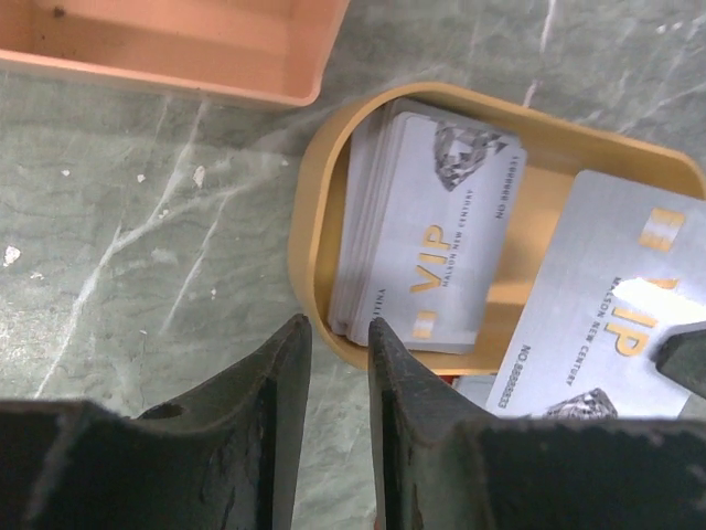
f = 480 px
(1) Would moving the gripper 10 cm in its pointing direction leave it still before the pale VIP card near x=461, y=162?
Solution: No.
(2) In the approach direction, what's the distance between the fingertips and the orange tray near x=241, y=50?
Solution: 84 mm.
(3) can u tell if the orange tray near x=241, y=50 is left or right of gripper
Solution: Left.
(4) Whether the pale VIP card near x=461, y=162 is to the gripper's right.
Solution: Yes.
